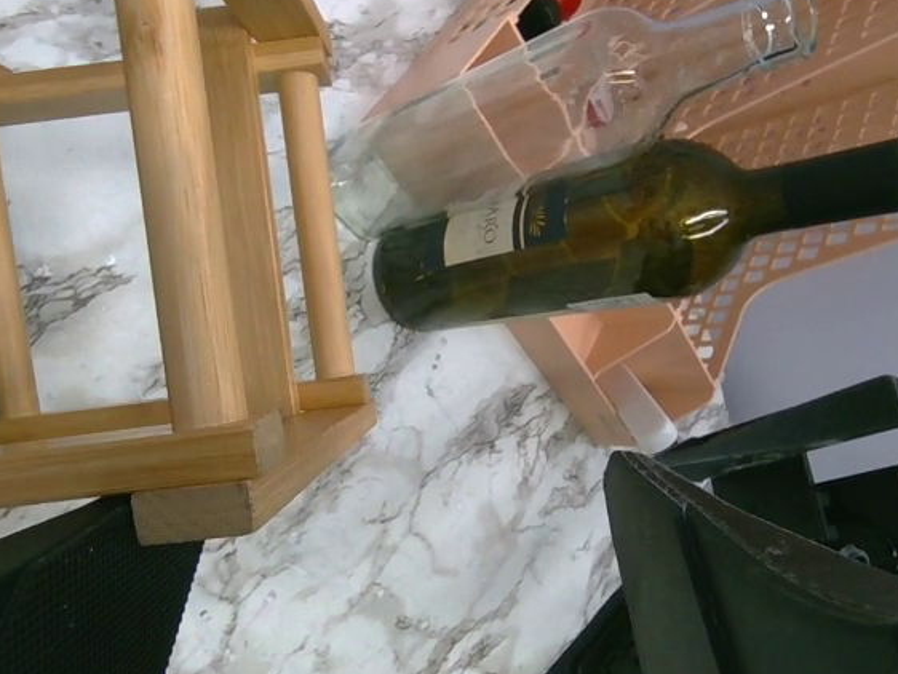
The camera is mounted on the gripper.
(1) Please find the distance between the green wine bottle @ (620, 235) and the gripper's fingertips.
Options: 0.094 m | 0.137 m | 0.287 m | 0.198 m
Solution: 0.198 m
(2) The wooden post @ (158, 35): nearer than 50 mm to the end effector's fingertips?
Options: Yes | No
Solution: No
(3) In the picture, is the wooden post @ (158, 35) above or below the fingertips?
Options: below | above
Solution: above
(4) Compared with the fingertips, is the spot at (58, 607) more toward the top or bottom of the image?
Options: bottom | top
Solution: bottom
